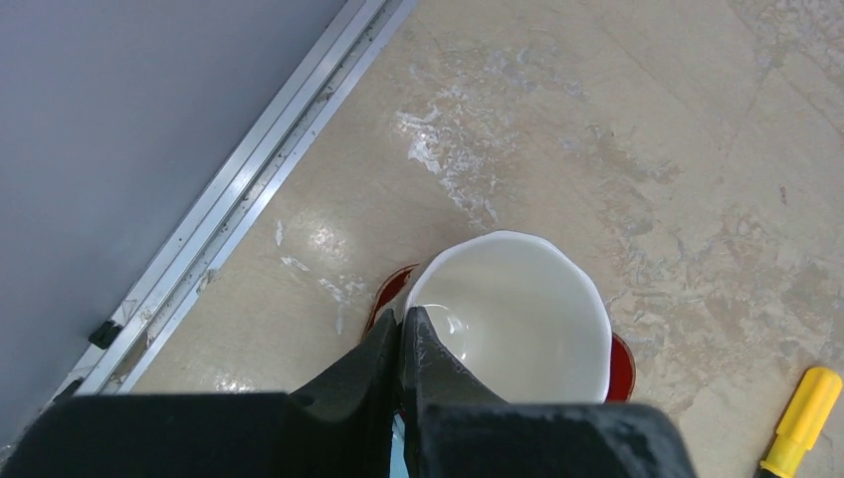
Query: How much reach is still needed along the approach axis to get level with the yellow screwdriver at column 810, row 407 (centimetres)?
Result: Estimated 2.9 cm.
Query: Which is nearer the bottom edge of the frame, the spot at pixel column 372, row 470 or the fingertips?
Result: The spot at pixel column 372, row 470 is nearer the bottom of the frame than the fingertips.
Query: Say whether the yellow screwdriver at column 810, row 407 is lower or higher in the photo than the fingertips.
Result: In the photo, the yellow screwdriver at column 810, row 407 appears lower than the fingertips.
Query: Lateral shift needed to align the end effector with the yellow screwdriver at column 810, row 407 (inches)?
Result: Looks like 10.4 in to the right.
